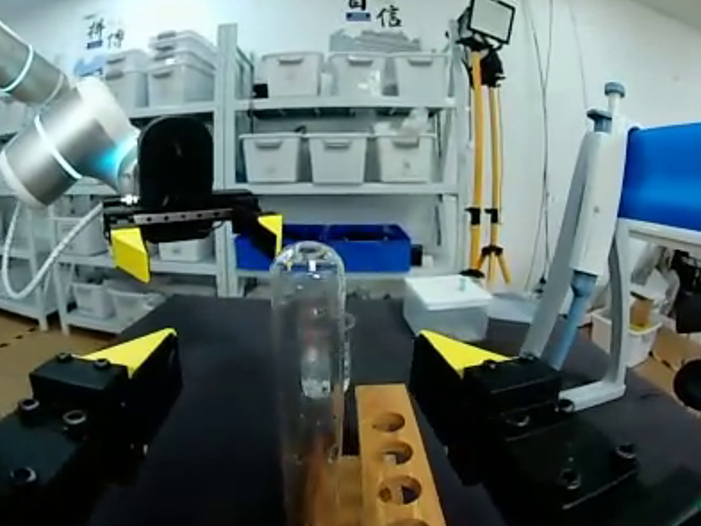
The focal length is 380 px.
the test tube at (x=311, y=391) z distance from camera	10 cm
the point at (x=516, y=238) to the test tube at (x=311, y=391) straight line	255 cm
viewer distance to the point at (x=384, y=184)	173 cm
range to the point at (x=145, y=161)	27 cm
dist the point at (x=362, y=180) to the point at (x=145, y=161)	149 cm
distance camera to the point at (x=316, y=348)	10 cm
